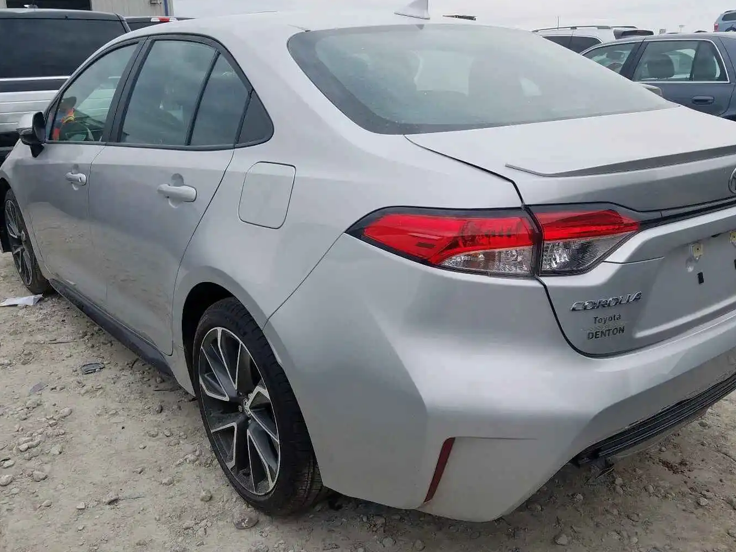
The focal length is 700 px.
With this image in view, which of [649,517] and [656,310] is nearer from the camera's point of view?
[656,310]

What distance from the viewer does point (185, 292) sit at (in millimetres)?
2457

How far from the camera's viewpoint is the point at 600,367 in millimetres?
1670

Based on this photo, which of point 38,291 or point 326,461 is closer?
point 326,461

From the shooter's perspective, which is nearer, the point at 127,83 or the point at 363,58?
the point at 363,58

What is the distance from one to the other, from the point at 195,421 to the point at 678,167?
220 centimetres

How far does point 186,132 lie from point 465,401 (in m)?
1.55

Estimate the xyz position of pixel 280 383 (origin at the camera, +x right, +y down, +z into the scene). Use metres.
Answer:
(-0.25, 0.31, 2.05)

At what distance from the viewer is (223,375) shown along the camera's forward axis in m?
2.45

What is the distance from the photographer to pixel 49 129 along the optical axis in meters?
3.78

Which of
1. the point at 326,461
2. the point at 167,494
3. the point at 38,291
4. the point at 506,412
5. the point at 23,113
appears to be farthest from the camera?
the point at 23,113

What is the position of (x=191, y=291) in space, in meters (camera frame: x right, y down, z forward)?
(-0.61, 0.05, 2.44)

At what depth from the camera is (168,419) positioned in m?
3.09

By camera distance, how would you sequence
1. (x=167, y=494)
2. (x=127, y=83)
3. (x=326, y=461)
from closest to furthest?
(x=326, y=461) < (x=167, y=494) < (x=127, y=83)

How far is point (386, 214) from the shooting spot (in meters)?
1.74

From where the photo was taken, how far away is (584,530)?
7.49 feet

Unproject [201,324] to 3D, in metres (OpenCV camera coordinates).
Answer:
(-0.57, 0.17, 2.43)

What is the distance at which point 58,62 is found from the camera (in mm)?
6576

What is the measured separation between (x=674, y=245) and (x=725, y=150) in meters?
0.36

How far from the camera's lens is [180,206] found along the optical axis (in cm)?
245

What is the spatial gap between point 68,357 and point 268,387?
82.5 inches

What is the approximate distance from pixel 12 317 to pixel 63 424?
1587 mm

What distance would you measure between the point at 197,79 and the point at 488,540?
75.5 inches
